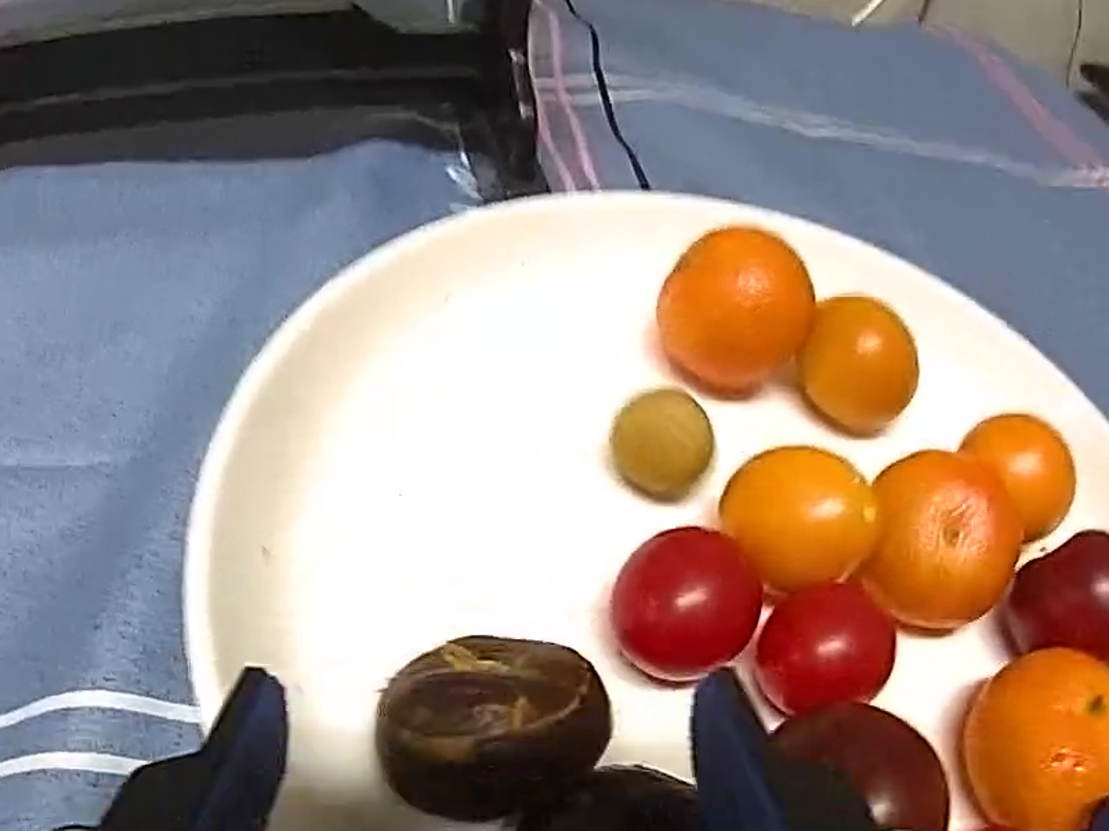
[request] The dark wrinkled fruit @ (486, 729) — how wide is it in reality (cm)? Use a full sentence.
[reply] Edge to edge, the dark wrinkled fruit @ (486, 729) spans 4.0 cm.
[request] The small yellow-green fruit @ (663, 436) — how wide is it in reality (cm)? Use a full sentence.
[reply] Edge to edge, the small yellow-green fruit @ (663, 436) spans 2.5 cm.
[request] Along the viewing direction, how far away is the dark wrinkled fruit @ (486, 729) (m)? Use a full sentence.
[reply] The z-distance from the camera to the dark wrinkled fruit @ (486, 729) is 0.134 m.
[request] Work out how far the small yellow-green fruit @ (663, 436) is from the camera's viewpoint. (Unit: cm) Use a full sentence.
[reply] From the viewpoint of this photo, the small yellow-green fruit @ (663, 436) is 19.7 cm away.
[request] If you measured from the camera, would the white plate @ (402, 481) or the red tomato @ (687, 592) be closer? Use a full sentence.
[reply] The nearer to the camera, of the white plate @ (402, 481) and the red tomato @ (687, 592), is the red tomato.
